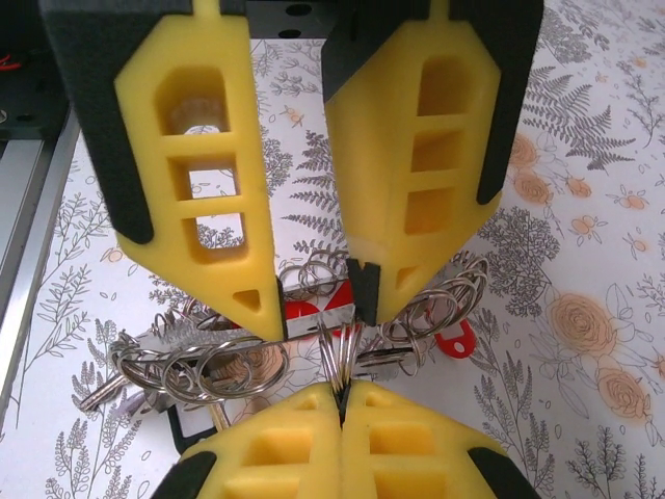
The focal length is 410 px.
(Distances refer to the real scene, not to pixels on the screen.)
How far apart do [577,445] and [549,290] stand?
0.293 feet

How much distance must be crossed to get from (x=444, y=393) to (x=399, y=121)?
0.177 meters

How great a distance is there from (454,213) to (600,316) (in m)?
0.220

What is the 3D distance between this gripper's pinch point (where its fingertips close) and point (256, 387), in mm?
111

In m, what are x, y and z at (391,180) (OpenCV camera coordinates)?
(0.011, -0.013, 0.078)

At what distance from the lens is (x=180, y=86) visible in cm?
6.4

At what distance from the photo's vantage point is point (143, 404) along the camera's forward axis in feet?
0.630

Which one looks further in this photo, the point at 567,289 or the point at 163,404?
the point at 567,289

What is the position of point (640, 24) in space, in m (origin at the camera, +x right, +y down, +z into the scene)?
(0.350, -0.258, 0.462)

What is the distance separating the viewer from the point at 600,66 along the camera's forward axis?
402 millimetres

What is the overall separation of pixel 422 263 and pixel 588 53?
45.5 centimetres

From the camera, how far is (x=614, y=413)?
0.712 feet

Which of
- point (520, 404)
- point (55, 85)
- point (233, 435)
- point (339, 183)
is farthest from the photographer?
point (55, 85)

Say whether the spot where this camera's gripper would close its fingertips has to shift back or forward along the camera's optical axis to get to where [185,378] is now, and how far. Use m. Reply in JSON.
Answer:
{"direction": "forward", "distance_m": 0.078}

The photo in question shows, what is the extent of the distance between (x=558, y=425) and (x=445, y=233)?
182 mm

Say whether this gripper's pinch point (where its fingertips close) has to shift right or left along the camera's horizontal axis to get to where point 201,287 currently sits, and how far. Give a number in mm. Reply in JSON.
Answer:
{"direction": "left", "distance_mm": 26}

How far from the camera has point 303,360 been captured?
0.212m

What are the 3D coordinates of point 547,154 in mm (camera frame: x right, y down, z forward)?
(169, -76, 322)

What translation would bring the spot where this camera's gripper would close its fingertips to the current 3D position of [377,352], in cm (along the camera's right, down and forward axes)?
(2.0, 1.6, 11.1)

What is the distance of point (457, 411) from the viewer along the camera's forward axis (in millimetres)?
208

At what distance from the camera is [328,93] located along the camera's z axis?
113 millimetres

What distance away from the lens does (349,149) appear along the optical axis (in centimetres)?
10.0

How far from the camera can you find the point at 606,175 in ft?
1.041

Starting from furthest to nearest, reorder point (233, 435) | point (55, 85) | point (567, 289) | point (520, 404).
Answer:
point (55, 85), point (567, 289), point (520, 404), point (233, 435)

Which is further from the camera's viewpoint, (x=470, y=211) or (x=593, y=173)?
(x=593, y=173)

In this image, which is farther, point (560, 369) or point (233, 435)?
point (560, 369)

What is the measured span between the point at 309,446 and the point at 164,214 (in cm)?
4.7
